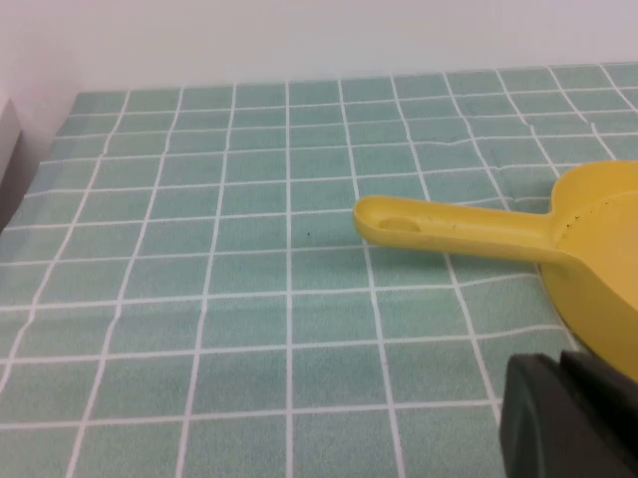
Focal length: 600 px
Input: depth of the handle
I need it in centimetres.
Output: around 30.4 cm
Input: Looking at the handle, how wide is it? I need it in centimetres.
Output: around 2.4 cm
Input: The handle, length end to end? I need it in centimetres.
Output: around 10.5 cm
